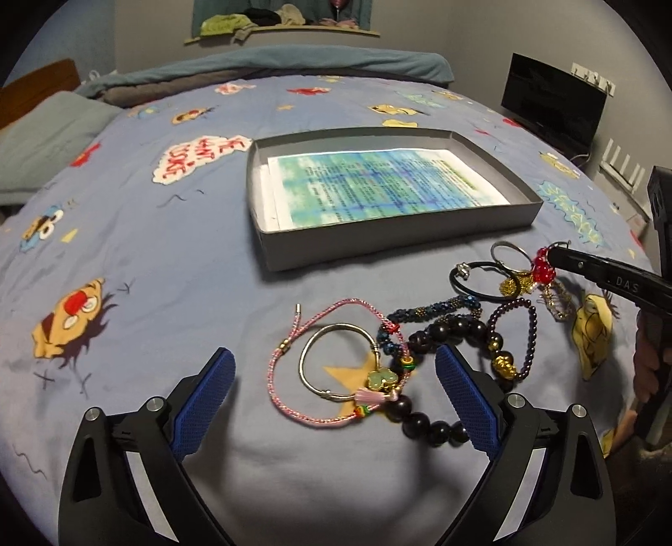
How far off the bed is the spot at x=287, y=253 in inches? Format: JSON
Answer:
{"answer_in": 0.7}
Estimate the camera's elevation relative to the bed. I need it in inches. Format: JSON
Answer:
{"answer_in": 5.6}
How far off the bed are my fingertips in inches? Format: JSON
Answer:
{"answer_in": 0.7}
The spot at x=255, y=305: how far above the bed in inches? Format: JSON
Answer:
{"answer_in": 0.0}
